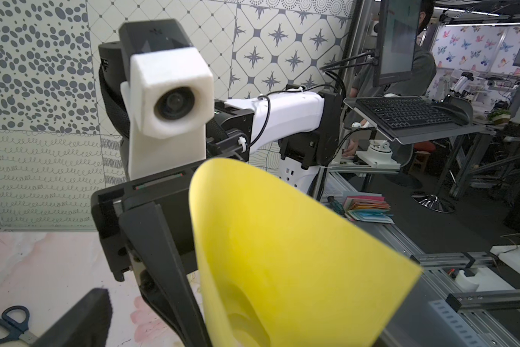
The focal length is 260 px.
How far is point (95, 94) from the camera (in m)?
0.68
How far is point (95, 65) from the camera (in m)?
0.65
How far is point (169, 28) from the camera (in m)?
0.12
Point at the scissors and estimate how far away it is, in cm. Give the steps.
Pixel: (18, 329)
Endpoints: (11, 306), (11, 340)
Span in the image = 340 - 306 = 34 px
Real span ~ 6.8 cm
Distance from the camera = focal length * real span / span in the image = 260 * 6.8 / 34 = 52.0 cm
